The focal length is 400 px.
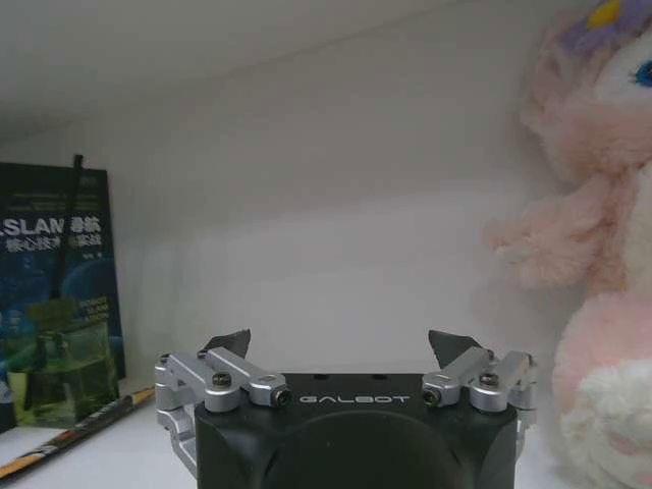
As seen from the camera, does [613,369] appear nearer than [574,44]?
Yes

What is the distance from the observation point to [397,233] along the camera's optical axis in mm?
380

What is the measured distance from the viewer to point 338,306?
0.403 m

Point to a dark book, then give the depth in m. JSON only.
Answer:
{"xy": [57, 264], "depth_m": 0.376}

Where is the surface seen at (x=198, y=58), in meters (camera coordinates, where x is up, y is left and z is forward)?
(0.180, 0.117, 0.377)

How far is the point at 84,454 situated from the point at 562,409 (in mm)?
321

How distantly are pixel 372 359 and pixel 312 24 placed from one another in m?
0.316

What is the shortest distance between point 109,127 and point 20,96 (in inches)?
3.49

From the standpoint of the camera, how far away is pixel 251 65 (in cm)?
40.7

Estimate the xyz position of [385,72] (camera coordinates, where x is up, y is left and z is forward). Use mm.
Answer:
(164, -60, 372)

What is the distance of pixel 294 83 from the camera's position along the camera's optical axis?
39.9 centimetres

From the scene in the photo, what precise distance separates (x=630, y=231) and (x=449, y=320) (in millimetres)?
169

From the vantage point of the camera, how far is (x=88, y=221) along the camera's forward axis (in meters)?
0.458

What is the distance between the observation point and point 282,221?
416 millimetres

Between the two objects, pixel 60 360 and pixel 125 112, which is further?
pixel 125 112

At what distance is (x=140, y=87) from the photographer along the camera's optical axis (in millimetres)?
418

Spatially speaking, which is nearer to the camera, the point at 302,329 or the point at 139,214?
the point at 302,329

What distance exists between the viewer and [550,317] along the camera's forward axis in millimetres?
343
